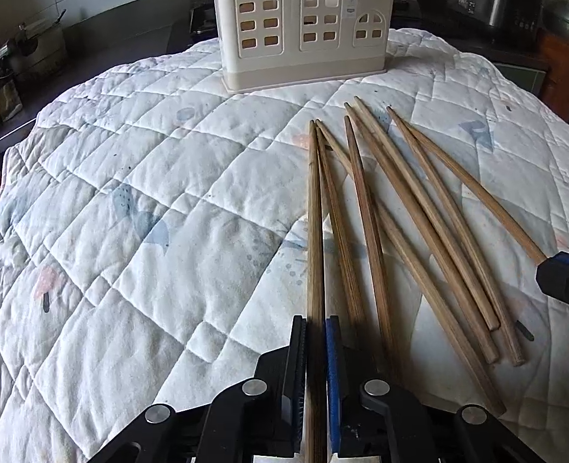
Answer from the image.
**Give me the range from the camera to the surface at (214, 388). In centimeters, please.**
Roughly 12.0 cm.

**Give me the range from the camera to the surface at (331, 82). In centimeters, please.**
Roughly 31.5 cm.

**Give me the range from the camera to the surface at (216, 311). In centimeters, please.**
Roughly 14.6 cm.

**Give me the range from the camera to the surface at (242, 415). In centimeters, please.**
Roughly 6.4 cm.

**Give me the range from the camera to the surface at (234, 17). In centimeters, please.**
Roughly 24.6 cm.

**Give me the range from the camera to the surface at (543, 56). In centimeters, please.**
Roughly 66.6 cm.

